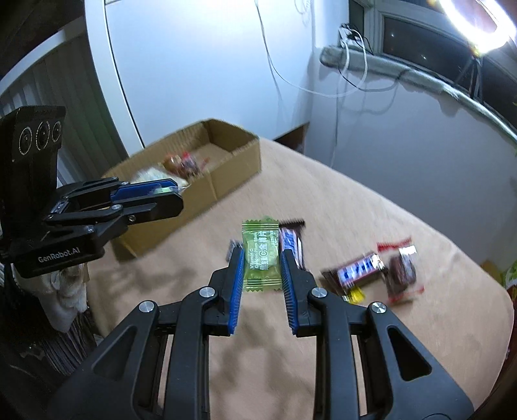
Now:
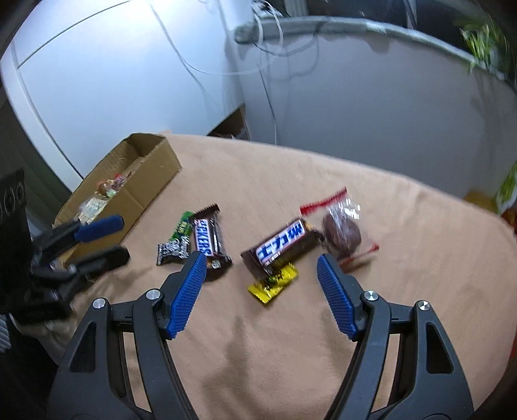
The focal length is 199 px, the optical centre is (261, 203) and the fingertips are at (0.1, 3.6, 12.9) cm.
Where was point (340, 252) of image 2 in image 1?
[401, 288]
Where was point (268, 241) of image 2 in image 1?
[348, 266]
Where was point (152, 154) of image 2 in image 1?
[244, 150]
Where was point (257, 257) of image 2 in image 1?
[338, 278]
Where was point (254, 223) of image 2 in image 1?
[332, 245]
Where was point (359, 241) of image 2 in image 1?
[413, 282]
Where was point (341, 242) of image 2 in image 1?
[405, 281]
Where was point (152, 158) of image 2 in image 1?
[243, 154]
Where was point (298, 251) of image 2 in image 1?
[368, 280]
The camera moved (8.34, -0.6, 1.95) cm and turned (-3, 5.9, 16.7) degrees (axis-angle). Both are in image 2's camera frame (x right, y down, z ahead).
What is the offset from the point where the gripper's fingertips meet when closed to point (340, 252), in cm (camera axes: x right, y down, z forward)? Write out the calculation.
Match in image 1: (401, 288)
Lens distortion: too large to triangulate
Estimated depth ~ 16.1 cm
Right of the camera ~ 6.9 cm
Down from the camera ~ 4.3 cm
Offset = (right, down, depth) - fingertips = (6.9, 4.3, 16.1) - (0.1, 3.6, 12.9) = (6.8, 0.7, 3.2) cm
Would closing now pinch that exact spot? no
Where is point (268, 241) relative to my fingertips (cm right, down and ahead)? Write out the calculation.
Match in image 1: (348, 266)
Lens distortion: too large to triangulate
Estimated depth ~ 18.8 cm
Right of the camera = (x - centre x) * depth / focal length = (268 - 261) * 18.8 / 199 = 0.7 cm
Down from the camera = (y - centre y) * depth / focal length = (241 - 203) * 18.8 / 199 = 3.6 cm
Offset = (right, down, depth) - fingertips = (0.7, 3.6, 18.8) - (0.1, 3.6, 12.9) = (0.6, 0.0, 5.9) cm
Would closing now pinch that exact spot? no
